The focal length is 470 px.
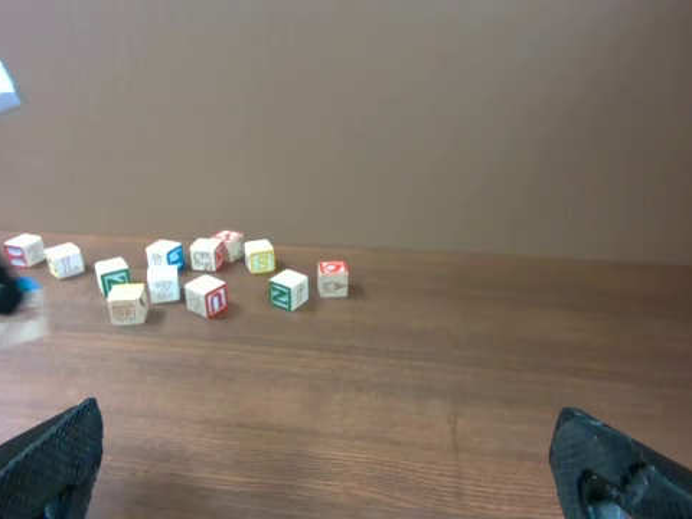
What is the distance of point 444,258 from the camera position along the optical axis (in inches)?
24.20

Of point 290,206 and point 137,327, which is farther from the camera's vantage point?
point 290,206

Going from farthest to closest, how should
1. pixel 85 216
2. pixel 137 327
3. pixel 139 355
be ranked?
pixel 85 216 > pixel 137 327 > pixel 139 355

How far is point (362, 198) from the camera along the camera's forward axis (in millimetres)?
609

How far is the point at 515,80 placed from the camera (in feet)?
1.76

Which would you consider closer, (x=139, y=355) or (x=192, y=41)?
(x=139, y=355)

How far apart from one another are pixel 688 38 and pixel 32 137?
787mm

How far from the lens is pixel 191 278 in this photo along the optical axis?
1.767 feet

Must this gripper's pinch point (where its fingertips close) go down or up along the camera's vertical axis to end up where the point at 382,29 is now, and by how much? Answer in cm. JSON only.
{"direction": "up", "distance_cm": 29.1}

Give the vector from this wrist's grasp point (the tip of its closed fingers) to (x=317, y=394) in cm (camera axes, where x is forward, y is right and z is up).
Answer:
(28.0, -1.9, -7.4)

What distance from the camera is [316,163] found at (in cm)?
59.2

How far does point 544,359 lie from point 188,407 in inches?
12.26

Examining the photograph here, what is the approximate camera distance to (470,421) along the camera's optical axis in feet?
1.17

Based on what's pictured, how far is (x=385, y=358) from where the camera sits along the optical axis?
0.42m

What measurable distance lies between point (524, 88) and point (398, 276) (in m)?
0.26

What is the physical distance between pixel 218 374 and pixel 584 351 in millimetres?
336

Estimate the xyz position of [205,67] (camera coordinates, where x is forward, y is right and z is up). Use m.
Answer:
(0.546, -0.167, 0.229)

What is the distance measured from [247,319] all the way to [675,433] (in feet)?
1.21

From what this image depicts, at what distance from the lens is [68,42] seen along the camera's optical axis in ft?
1.77

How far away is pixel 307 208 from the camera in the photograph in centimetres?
61.9

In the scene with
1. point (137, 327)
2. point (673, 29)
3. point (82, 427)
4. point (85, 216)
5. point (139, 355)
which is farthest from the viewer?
point (85, 216)

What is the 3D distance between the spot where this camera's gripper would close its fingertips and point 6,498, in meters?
0.05

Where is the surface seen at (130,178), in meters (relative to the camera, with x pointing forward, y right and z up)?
(0.611, -0.288, 0.109)

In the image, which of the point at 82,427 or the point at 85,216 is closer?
the point at 82,427

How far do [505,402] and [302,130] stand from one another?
382 mm

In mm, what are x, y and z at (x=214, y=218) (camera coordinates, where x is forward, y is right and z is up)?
(632, -180, 56)

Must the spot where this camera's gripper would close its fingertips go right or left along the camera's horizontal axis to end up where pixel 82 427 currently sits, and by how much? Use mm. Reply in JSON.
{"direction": "left", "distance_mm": 46}
